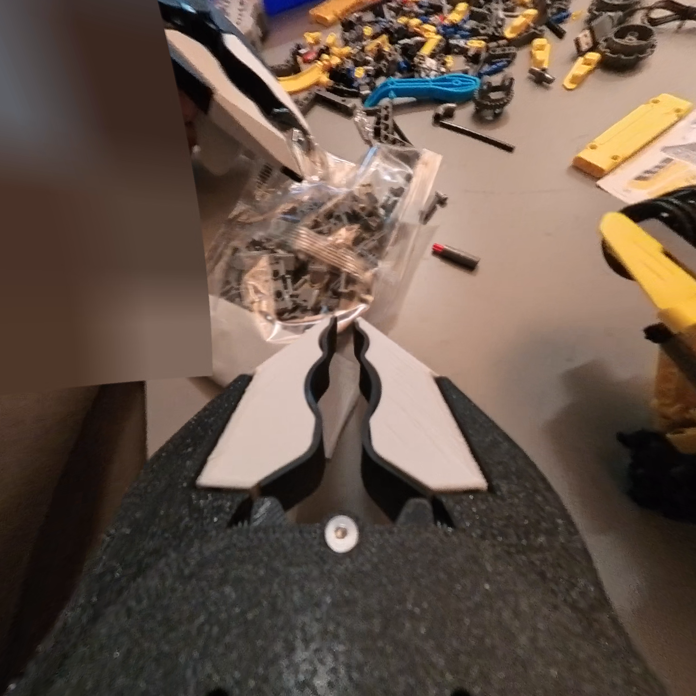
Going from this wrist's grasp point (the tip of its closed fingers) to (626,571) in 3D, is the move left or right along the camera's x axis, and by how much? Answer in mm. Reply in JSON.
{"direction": "right", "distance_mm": 116}

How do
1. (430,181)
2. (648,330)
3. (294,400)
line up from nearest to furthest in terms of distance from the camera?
(294,400)
(648,330)
(430,181)

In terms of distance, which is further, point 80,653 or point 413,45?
point 413,45

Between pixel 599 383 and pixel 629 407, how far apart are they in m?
0.016

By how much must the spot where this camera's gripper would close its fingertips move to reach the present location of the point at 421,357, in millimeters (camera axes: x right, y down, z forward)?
(43, 20, 18)

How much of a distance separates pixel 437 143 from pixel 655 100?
0.503ft

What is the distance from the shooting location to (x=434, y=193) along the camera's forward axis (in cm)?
21.7

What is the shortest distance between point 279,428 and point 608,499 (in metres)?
0.154

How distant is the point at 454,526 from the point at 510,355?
0.431 ft

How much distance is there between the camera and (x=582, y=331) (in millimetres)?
164

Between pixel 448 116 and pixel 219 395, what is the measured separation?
0.956ft

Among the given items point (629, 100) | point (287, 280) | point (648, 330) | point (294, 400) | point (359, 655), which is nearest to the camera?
point (359, 655)

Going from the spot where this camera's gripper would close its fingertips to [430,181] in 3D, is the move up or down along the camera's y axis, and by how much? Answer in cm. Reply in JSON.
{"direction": "up", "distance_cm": 9.9}

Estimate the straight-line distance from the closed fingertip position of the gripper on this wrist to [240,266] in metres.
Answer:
0.086

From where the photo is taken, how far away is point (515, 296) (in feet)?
0.582

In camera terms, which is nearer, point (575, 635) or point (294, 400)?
point (575, 635)

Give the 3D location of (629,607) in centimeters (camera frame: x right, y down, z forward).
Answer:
(11.4, 10.5, 11.8)

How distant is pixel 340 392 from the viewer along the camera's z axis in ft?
0.554

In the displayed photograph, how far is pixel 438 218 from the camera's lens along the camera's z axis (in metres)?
0.208

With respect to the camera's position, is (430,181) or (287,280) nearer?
(287,280)

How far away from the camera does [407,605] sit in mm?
44

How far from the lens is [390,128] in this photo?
9.15 inches

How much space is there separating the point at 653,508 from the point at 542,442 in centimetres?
4.3

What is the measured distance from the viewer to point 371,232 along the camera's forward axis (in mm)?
176

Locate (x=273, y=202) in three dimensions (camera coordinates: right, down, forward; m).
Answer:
(-0.052, -0.101, 0.203)

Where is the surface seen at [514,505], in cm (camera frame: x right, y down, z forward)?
(3.4, 3.2, 6.0)

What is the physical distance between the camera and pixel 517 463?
6.9 centimetres
